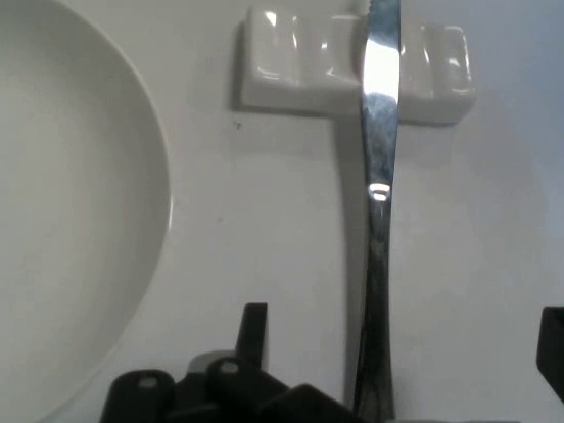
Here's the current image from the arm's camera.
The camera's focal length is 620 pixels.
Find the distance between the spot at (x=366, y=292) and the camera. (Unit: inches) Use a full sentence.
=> The distance from the camera to the spot at (x=366, y=292) is 9.6 in.
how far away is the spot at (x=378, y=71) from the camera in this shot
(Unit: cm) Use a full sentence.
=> The range from the camera to the spot at (x=378, y=71) is 25.7 cm.
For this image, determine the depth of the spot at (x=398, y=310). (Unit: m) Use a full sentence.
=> The camera is separated from the spot at (x=398, y=310) by 0.250 m.
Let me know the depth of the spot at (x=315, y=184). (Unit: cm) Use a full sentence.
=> The spot at (x=315, y=184) appears at a camera distance of 25.9 cm.
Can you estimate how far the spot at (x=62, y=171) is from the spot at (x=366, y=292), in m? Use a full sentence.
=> The direct distance between the spot at (x=366, y=292) and the spot at (x=62, y=171) works out to 0.126 m.
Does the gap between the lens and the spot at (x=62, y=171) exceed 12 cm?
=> yes
